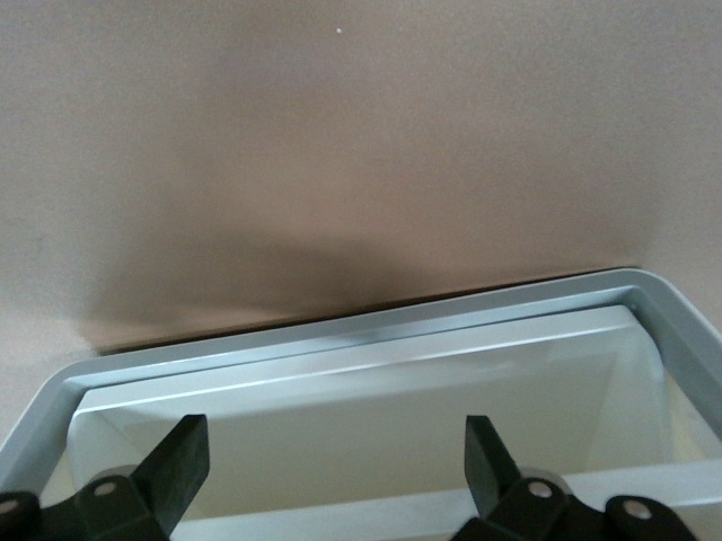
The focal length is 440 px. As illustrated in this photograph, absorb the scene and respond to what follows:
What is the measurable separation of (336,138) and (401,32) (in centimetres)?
3.8

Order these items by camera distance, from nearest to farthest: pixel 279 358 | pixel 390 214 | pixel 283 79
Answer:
pixel 283 79 → pixel 390 214 → pixel 279 358

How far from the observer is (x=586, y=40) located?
12.9 cm

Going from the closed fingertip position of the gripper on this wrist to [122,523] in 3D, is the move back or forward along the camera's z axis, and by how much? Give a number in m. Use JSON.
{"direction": "back", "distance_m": 0.074}

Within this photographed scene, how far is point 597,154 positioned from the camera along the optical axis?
0.504ft

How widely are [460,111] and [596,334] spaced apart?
0.353 feet

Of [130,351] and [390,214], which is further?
[130,351]

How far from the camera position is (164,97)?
0.14 meters

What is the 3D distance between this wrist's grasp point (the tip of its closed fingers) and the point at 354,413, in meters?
0.05

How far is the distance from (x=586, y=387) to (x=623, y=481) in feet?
0.25

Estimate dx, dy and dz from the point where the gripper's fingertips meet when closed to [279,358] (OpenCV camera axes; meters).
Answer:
(-0.028, -0.025, 0.031)

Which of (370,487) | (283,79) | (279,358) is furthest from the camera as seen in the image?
(370,487)

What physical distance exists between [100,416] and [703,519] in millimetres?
230

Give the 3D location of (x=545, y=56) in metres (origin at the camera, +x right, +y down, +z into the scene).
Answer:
(0.055, -0.067, 0.132)

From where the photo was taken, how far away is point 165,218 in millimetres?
167

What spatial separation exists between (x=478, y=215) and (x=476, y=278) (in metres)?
0.03

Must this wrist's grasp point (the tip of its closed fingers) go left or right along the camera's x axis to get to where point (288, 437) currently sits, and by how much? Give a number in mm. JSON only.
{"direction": "left", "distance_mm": 28}

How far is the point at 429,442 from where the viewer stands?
23.2cm

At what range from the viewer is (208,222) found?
169 millimetres

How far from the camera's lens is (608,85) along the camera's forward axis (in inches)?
5.43

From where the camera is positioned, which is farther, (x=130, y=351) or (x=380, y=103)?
(x=130, y=351)

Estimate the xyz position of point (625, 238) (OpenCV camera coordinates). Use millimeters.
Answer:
(107, -15, 178)

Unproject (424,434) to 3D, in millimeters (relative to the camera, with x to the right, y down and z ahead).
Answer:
(31, 83, 227)

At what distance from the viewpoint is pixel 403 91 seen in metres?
0.14

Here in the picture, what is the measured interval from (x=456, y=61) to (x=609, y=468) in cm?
21.9

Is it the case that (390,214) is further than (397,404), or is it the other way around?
(397,404)

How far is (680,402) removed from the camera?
16.6cm
